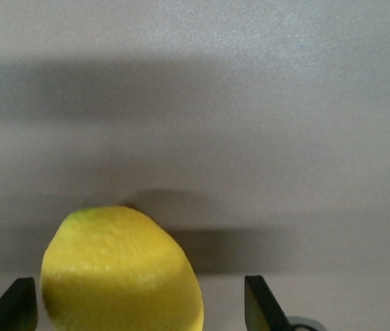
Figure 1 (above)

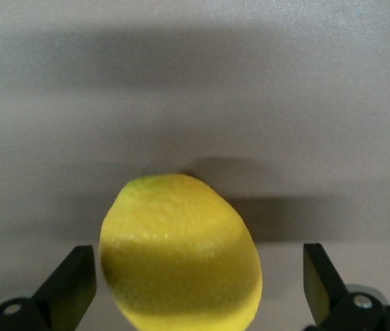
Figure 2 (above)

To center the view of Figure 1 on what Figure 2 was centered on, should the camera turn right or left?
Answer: Left
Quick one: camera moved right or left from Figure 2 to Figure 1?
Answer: Right
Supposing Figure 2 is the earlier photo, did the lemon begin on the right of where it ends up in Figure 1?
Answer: Yes
